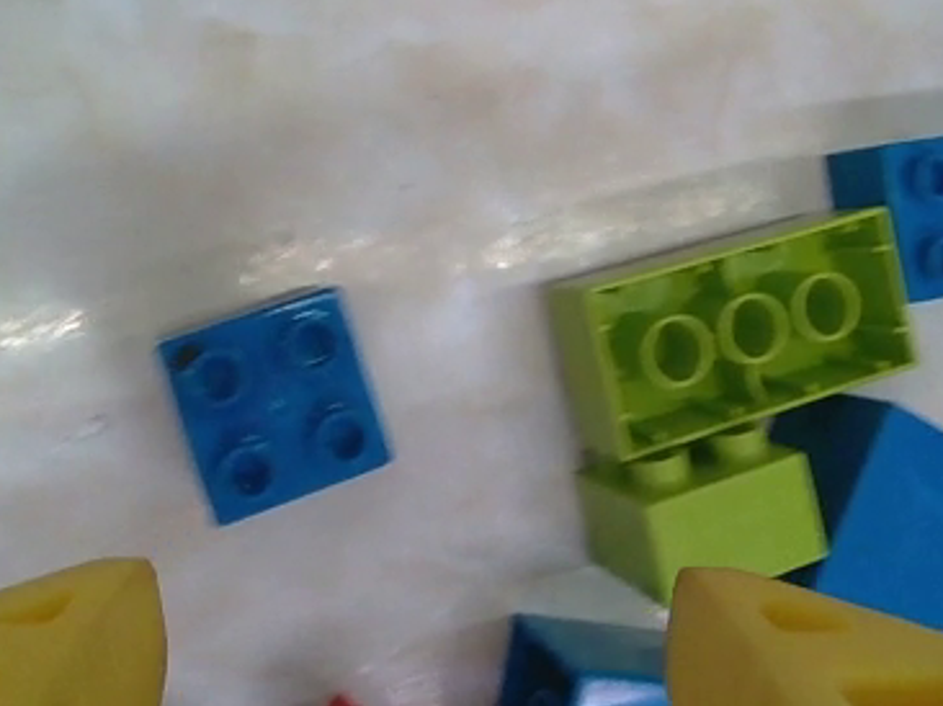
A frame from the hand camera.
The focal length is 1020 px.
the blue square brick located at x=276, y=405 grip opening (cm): 3.1
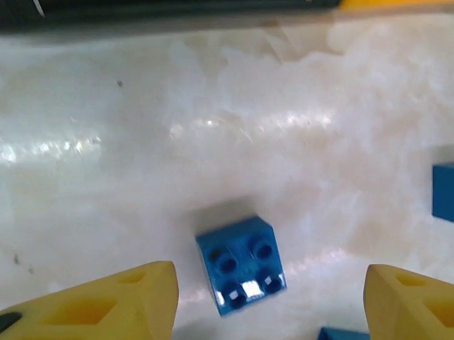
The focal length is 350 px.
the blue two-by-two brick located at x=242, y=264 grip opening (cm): 3.1
